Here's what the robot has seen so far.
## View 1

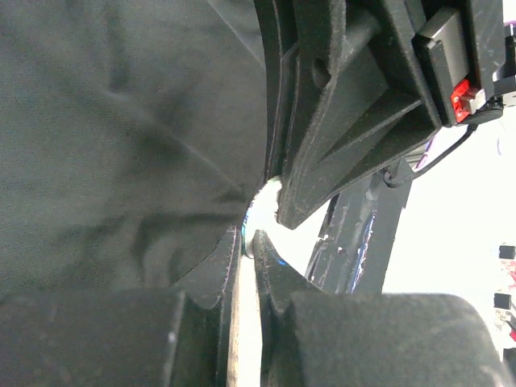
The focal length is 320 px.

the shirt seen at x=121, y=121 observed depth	21.5 cm
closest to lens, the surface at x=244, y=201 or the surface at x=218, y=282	The surface at x=218, y=282
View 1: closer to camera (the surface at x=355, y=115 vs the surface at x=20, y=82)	The surface at x=355, y=115
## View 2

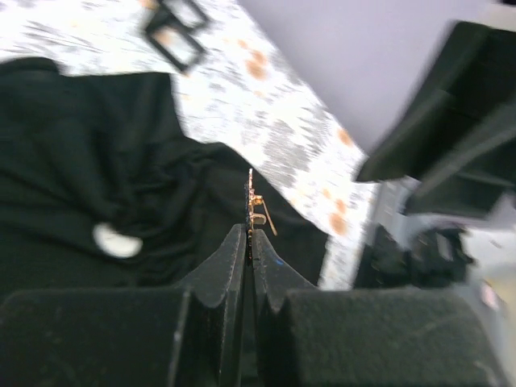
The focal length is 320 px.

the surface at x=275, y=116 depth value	54.1 cm
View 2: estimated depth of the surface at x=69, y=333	3.1 cm
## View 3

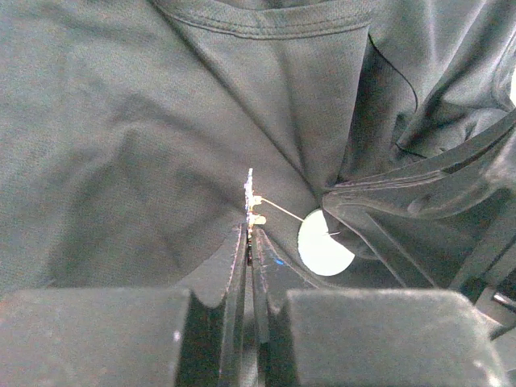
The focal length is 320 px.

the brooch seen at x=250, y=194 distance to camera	14.3 cm
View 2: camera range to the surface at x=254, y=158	46.9 cm
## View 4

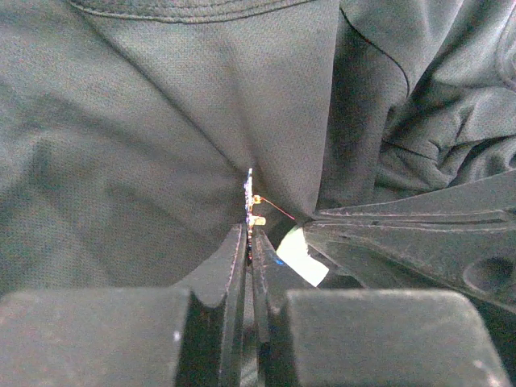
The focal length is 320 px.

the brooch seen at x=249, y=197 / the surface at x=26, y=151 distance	9.9 cm
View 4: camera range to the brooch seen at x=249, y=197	14.0 cm
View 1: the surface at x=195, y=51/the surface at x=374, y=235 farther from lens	The surface at x=374, y=235
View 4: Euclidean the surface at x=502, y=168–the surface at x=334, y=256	9.9 cm
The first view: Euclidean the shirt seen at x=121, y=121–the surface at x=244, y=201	11.4 cm
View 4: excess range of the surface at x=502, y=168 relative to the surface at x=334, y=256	2.2 cm
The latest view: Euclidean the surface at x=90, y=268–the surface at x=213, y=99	10.1 cm
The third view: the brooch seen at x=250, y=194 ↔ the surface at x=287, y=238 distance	5.6 cm
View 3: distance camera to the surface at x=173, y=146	17.0 cm
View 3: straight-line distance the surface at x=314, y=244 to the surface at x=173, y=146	10.0 cm
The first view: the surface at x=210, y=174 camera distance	25.3 cm
